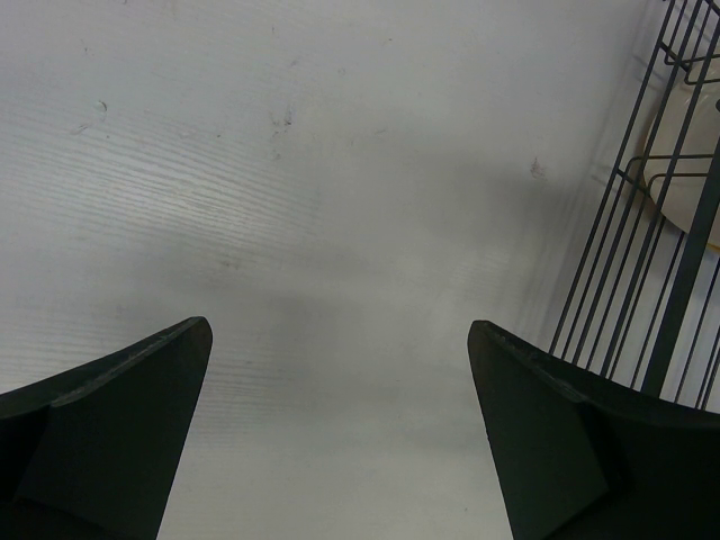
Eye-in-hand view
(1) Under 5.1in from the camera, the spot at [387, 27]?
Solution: Nope.
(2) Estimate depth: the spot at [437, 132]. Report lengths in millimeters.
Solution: That's 294mm.
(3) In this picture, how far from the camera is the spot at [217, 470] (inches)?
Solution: It's roughly 10.1in from the lens.
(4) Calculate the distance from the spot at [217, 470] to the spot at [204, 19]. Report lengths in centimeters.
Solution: Close to 25.3cm.
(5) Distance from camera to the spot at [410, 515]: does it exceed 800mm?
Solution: Nope.
